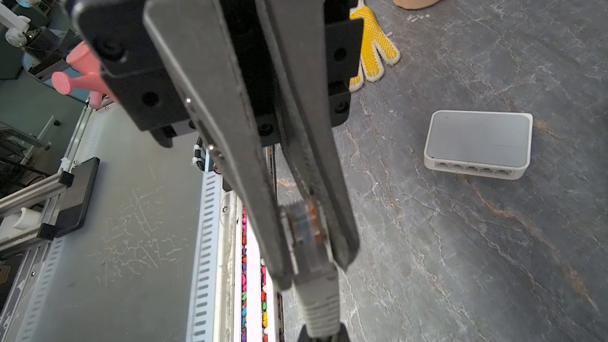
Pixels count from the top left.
Does the left half of the photo contain less or more of the white switch than the right half?

less

In a horizontally flipped print of this photo, which half, left or right, should you tell a friend to check for the white switch?

left

Treating the picture as a map oriented with south at the top, which is further south: the plug or the yellow glove?

the yellow glove

Working up from the photo's lower edge, would the white switch be met sooner than the plug?

no

Measuring in pixels up from the bottom edge of the photo, is the yellow glove at a greater height than the white switch?

yes

